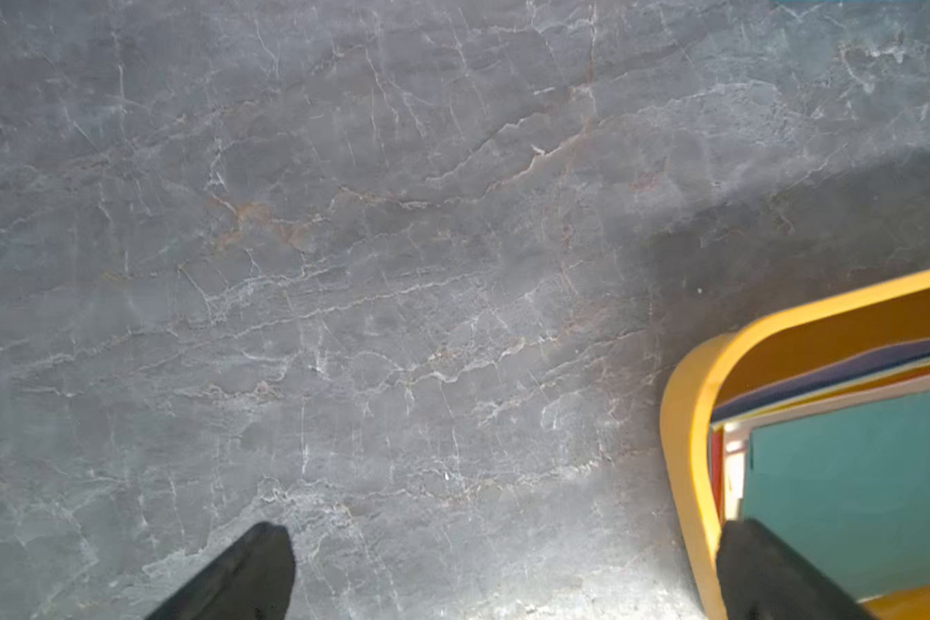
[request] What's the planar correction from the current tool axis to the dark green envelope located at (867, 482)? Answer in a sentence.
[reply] To line the gripper up with the dark green envelope located at (867, 482) in its own frame, it should move 143 mm to the right and 62 mm down.
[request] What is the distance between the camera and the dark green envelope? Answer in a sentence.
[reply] The dark green envelope lies at roughly 181 mm from the camera.
